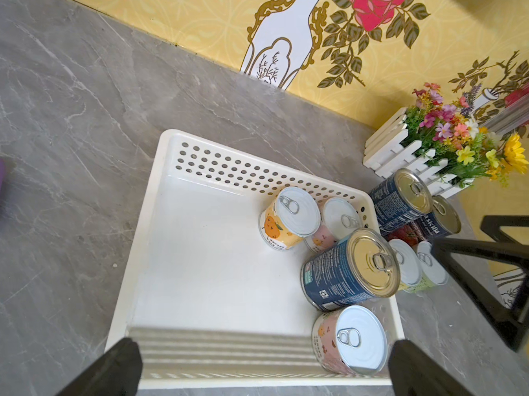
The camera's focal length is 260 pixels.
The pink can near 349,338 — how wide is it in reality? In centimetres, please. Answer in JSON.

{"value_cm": 9.6}

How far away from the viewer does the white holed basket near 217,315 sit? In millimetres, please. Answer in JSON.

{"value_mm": 334}

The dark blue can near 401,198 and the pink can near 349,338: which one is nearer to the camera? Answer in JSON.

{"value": "pink can"}

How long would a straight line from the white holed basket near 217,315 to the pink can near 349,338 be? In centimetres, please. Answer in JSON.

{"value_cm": 16.6}

